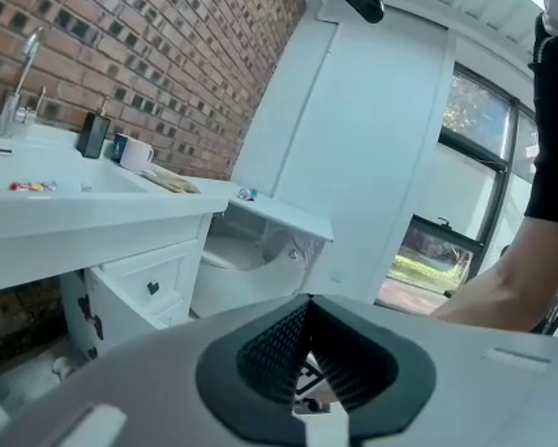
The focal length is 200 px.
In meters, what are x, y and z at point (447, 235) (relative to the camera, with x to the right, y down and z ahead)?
(1.180, 0.116, 1.107)

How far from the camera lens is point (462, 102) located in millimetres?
885

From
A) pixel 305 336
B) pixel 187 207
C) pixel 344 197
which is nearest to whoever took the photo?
pixel 305 336

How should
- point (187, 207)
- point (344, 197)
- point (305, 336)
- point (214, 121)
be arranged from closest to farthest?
1. point (305, 336)
2. point (187, 207)
3. point (214, 121)
4. point (344, 197)

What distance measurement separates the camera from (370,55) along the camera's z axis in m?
0.939

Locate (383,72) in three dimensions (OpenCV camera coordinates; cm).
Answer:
(66.6, -97.7, 94.4)

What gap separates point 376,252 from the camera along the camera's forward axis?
1.159 metres

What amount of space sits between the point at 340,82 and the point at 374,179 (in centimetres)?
67.1

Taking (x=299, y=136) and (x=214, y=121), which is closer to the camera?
(x=214, y=121)

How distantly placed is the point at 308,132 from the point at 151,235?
1.071 metres

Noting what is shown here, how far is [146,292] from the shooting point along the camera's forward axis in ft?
1.438

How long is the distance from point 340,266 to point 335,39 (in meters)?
1.560

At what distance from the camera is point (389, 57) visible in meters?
0.910

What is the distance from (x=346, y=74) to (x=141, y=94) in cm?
115.8

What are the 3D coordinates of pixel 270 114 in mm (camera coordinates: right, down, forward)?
(-68, -714, 1175)

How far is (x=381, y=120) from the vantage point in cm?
101.7

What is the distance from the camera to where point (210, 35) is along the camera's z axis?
1.929ft

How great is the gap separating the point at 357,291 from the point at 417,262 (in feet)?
1.666

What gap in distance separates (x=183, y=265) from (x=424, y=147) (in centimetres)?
138.0

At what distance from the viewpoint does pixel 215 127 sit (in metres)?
0.966

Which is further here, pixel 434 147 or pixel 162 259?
pixel 434 147

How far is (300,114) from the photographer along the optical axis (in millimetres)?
1131

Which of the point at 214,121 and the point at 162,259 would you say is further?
the point at 214,121
